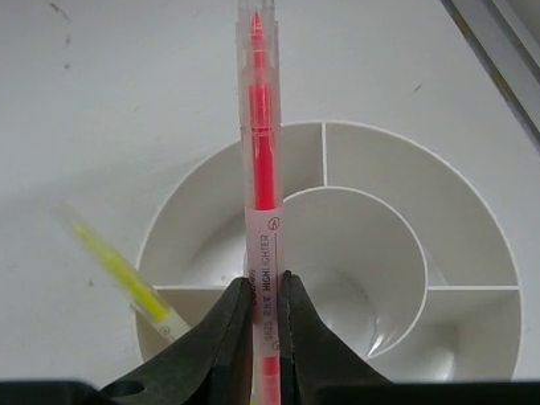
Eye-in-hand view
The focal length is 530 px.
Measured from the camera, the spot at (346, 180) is 24.0 centimeters away.
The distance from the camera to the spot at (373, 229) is 19.4 centimeters.
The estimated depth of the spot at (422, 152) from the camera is 22.1 centimeters.
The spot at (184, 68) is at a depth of 35.7 centimeters.
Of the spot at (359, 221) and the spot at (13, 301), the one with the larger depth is the spot at (13, 301).
